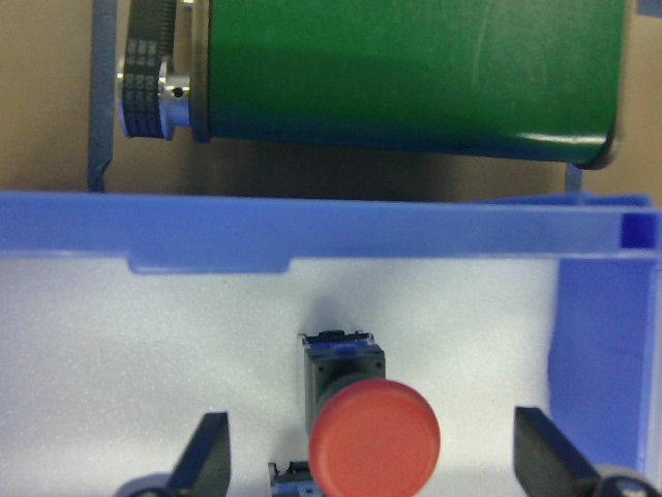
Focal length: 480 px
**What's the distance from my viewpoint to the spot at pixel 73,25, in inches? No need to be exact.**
8 in from the camera.

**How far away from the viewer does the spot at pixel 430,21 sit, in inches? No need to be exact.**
It's about 6 in away.

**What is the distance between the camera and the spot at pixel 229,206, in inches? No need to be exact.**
It's about 4 in away.

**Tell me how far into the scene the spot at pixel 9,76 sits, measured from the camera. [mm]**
It's about 207 mm away.

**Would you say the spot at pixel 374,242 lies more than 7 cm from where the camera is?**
yes

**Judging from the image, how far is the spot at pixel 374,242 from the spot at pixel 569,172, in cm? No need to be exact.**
About 20 cm.

